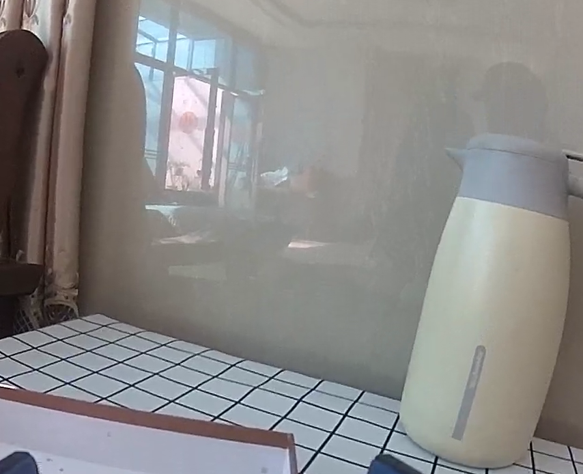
The z-distance from the camera to the surface at column 181, row 201 is 64.7cm.
The surface at column 89, row 52 is more remote from the camera than the surface at column 0, row 373 by 24.3cm.
The distance from the camera to the surface at column 280, row 184 is 59.7cm.
